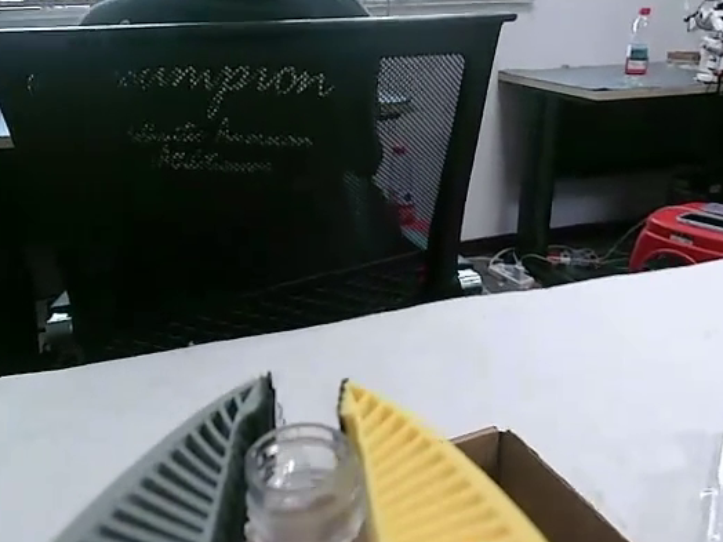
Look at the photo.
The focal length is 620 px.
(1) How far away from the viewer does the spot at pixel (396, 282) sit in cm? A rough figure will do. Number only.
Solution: 72
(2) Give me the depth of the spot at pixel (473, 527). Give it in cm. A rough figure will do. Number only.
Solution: 9
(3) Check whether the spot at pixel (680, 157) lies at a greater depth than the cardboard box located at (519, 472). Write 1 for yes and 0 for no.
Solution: 1
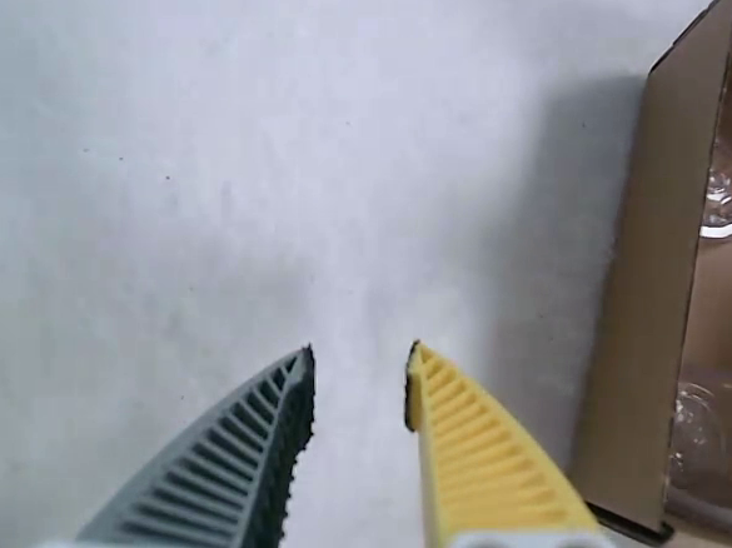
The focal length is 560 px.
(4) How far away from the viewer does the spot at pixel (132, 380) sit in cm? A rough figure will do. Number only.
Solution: 17
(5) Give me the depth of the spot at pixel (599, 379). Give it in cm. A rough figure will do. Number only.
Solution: 17
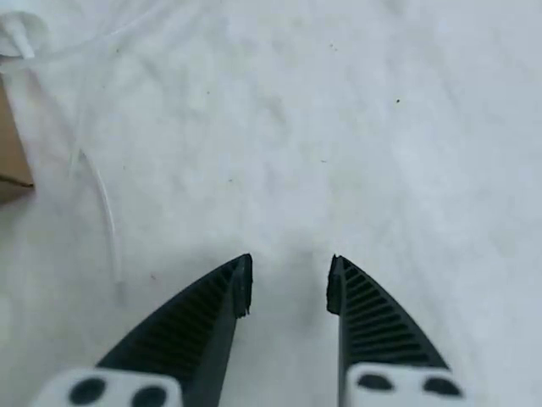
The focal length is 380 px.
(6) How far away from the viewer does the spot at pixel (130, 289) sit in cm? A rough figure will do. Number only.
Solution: 18
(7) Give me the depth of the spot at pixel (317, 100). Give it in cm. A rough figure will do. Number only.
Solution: 20
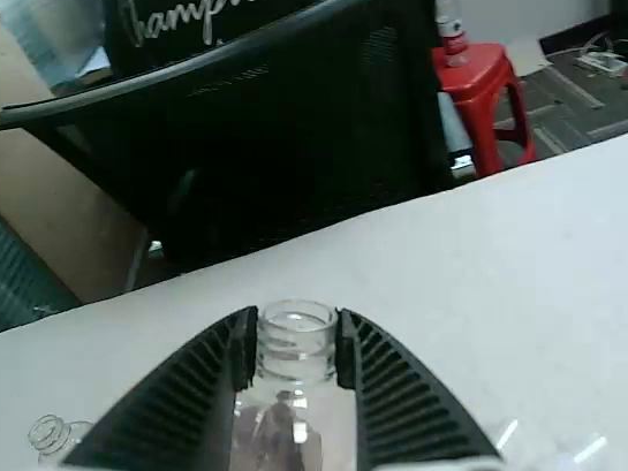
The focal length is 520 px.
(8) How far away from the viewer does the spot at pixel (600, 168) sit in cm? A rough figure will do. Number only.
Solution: 49
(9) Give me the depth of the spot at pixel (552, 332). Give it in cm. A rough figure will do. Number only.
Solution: 37
